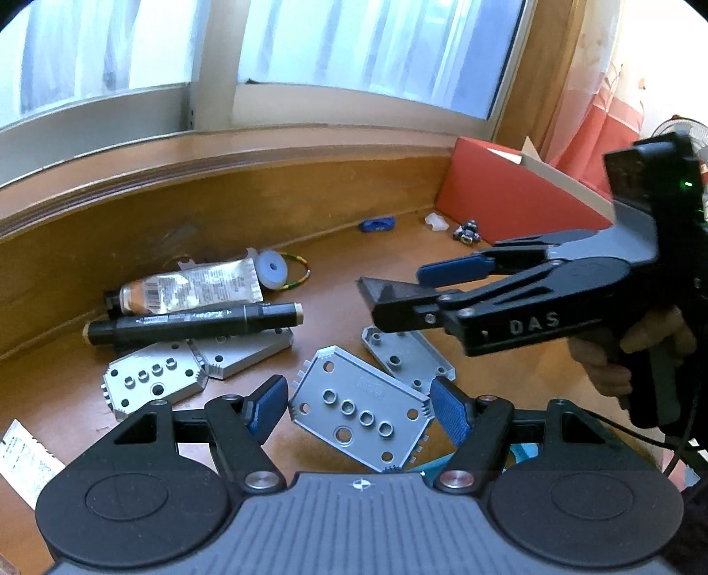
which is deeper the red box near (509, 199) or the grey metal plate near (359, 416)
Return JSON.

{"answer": "red box"}

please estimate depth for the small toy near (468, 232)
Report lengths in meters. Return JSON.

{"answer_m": 0.408}

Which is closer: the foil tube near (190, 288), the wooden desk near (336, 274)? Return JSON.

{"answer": "foil tube"}

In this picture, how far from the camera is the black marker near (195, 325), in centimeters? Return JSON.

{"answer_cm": 19.0}

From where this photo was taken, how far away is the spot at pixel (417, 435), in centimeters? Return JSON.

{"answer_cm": 13.4}

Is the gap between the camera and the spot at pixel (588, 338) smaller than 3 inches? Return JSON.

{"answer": false}

